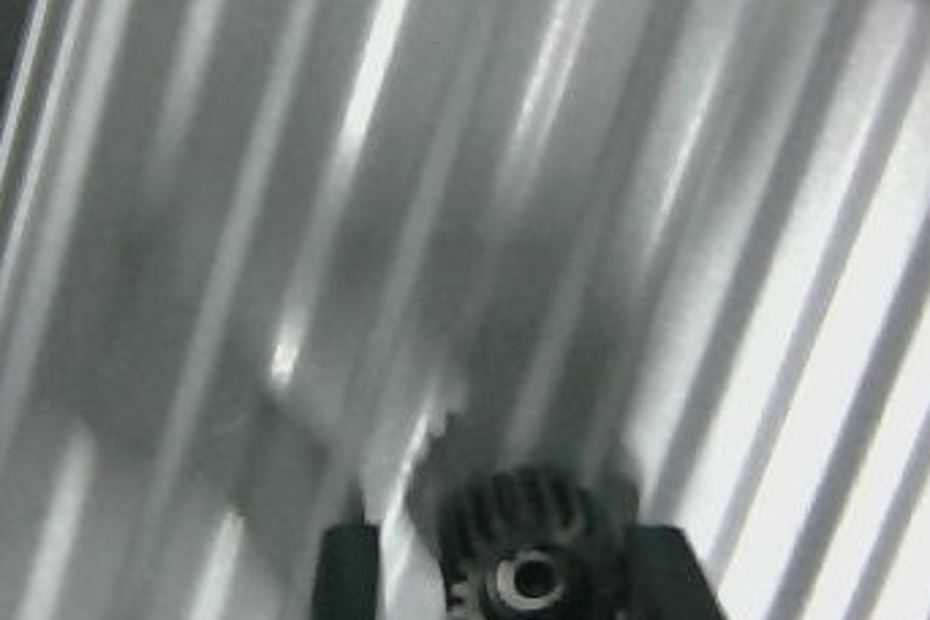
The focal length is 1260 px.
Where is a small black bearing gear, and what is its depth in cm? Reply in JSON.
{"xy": [526, 542], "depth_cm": 14.6}
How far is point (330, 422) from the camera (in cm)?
15.4
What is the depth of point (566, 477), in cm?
15.5
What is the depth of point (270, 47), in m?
0.145
